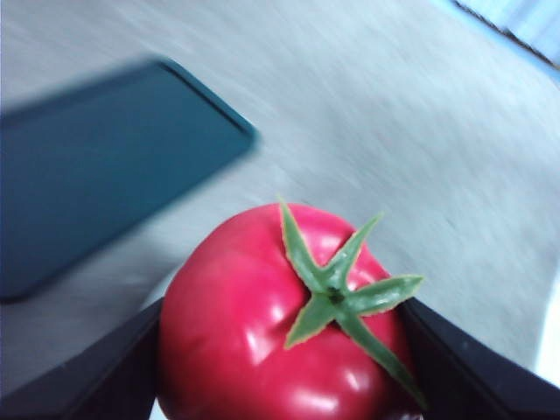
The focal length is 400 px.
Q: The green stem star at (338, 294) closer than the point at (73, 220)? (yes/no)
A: Yes
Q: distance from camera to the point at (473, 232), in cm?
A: 43.6 cm
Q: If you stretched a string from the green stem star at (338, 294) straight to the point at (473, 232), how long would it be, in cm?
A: 38.9 cm
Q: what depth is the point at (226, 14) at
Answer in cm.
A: 53.9 cm
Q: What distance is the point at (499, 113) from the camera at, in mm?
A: 608 mm
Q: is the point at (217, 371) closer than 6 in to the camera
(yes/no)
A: Yes
